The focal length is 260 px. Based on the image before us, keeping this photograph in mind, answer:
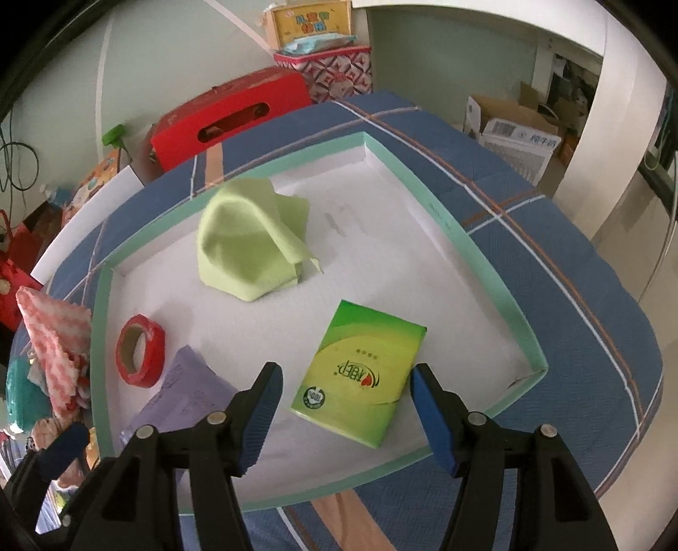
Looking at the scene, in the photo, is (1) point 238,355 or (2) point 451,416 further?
(1) point 238,355

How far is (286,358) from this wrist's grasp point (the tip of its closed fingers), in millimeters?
41

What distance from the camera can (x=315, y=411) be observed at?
0.111 metres

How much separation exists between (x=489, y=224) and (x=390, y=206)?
81 mm

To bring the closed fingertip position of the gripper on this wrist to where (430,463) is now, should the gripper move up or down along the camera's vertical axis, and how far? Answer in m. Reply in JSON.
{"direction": "down", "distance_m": 0.052}

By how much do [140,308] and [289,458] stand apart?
0.597 ft

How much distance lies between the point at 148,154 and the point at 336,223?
522 millimetres

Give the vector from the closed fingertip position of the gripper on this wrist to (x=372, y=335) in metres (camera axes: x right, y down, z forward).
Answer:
(0.013, -0.019, -0.005)

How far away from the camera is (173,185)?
11.06 inches

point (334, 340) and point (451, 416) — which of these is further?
point (334, 340)

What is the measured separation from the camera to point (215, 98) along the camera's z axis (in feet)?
1.204

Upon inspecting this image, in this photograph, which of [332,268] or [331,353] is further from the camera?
[332,268]

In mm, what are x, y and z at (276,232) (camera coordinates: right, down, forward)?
(-30, -30, 113)

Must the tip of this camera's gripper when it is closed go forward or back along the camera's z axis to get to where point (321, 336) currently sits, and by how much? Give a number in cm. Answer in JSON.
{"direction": "forward", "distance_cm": 2.5}

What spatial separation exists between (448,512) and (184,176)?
44.5 cm

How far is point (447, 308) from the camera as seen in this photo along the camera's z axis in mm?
151

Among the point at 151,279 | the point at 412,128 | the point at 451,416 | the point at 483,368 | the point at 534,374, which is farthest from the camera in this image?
the point at 412,128

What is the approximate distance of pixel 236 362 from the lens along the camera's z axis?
15.2cm

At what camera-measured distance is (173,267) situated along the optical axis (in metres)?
0.197

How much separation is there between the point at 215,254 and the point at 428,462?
0.556ft

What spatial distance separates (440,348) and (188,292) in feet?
0.612

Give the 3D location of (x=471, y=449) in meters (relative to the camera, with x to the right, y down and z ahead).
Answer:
(0.038, 0.045, 0.062)

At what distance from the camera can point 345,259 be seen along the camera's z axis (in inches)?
6.92

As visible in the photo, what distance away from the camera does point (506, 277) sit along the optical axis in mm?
154

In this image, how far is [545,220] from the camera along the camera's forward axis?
0.175 m

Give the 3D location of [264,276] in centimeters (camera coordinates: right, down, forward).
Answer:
(-4.9, -1.4, 15.6)

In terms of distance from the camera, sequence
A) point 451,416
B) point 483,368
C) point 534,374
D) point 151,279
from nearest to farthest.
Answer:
1. point 451,416
2. point 534,374
3. point 483,368
4. point 151,279
